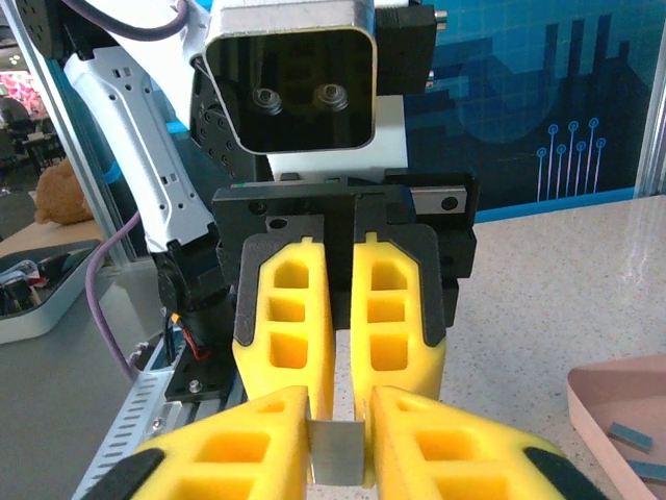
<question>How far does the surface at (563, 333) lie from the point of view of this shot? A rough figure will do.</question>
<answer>~17in.</answer>
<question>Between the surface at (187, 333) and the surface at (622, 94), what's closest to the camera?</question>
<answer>The surface at (187, 333).</answer>
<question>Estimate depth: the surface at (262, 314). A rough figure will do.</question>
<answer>~5in.</answer>
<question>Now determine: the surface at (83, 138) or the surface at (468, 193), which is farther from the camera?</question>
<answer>The surface at (83, 138).</answer>
